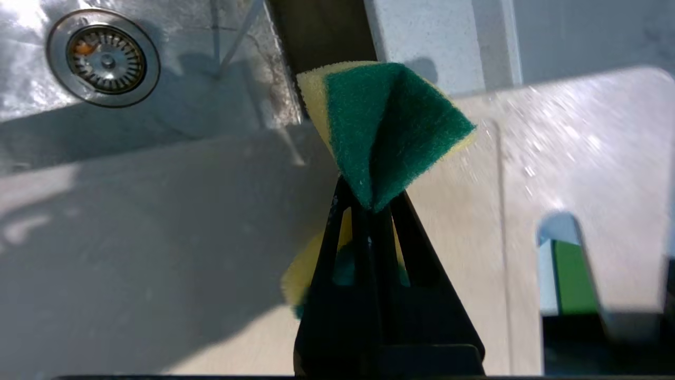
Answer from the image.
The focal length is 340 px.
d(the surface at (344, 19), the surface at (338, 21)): 0.5 inches
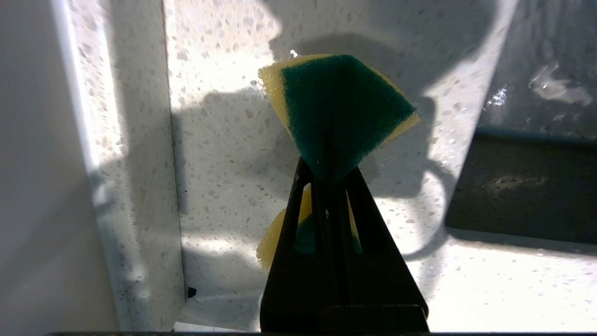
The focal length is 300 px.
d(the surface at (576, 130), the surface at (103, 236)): 9.7 inches
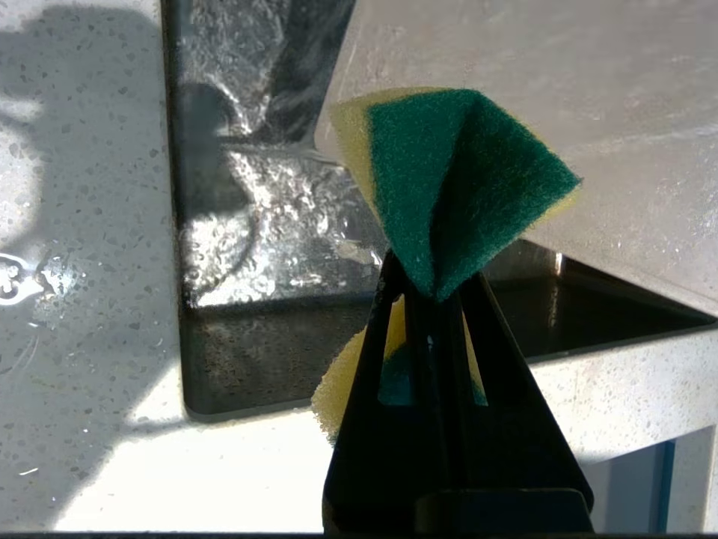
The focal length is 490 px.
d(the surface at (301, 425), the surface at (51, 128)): 8.0 inches
